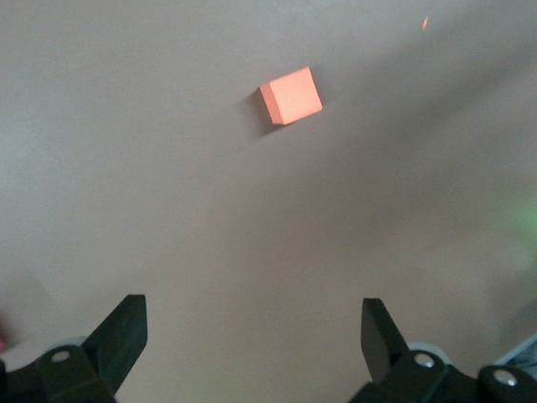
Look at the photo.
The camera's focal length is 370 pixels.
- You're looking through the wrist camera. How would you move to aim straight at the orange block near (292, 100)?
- Move the gripper 0.029 metres right and 0.140 metres up.
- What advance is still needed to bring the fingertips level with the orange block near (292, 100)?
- Around 0.341 metres forward.
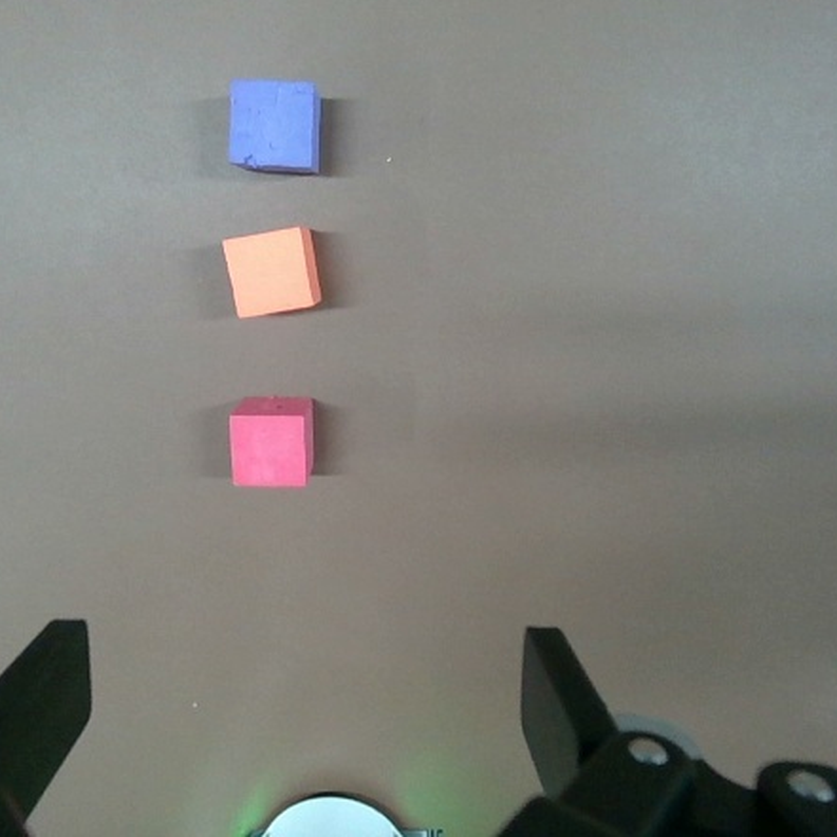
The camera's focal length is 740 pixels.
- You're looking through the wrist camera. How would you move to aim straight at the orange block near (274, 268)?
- Move the gripper 0.049 metres left and 0.118 metres up.
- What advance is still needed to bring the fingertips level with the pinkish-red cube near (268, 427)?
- Around 0.419 metres forward.
